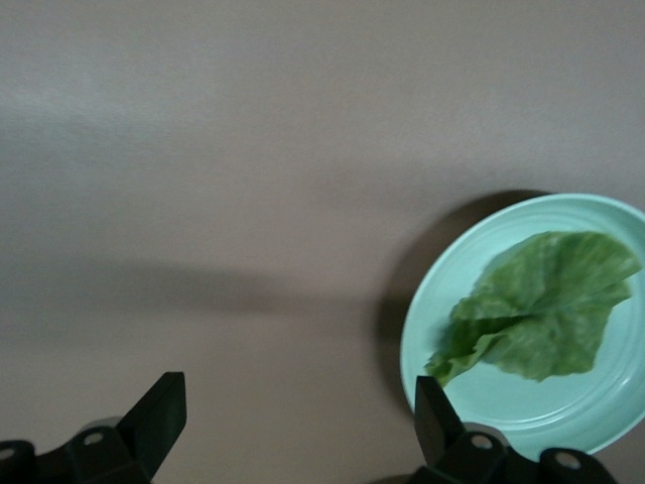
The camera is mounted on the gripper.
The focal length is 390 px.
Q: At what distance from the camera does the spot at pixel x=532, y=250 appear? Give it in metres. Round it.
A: It's about 0.26 m away.
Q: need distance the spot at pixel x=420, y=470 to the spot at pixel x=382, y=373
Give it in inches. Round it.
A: Straight line: 8 in.
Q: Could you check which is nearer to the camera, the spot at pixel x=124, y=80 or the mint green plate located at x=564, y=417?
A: The spot at pixel x=124, y=80, by the look of it.
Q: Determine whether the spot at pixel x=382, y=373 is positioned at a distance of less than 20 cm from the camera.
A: no
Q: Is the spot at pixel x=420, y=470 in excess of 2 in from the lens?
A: yes
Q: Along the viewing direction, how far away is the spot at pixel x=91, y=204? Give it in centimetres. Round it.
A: It's about 24 cm away.
